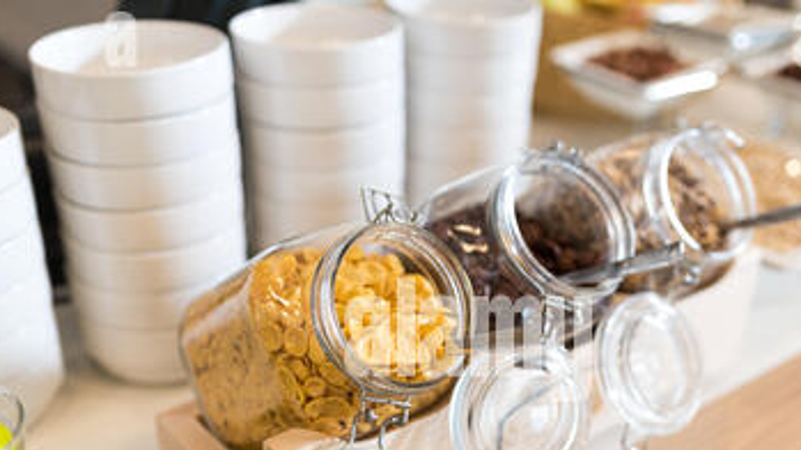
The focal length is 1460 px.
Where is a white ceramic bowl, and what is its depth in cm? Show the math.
Location: (125, 86)
Opposite edges: (33, 74), (230, 65)
Span in the image = sqrt((230 - 33)^2 + (74 - 65)^2) = 197 px
Physical span: about 13.1 cm
Depth = focal length * physical span / span in the image = 1460 * 13.1 / 197 = 97.1 cm
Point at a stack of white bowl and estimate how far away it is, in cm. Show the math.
Location: (141, 182)
Opposite edges: (136, 26), (150, 379)
Span in the image = sqrt((150 - 136)^2 + (379 - 26)^2) = 353 px
Physical span: about 24.3 cm
Depth = focal length * physical span / span in the image = 1460 * 24.3 / 353 = 100.5 cm
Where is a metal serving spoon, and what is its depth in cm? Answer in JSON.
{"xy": [678, 249], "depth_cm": 98.1}
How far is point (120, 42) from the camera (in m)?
1.035
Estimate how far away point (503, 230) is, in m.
0.931
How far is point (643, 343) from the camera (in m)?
1.023
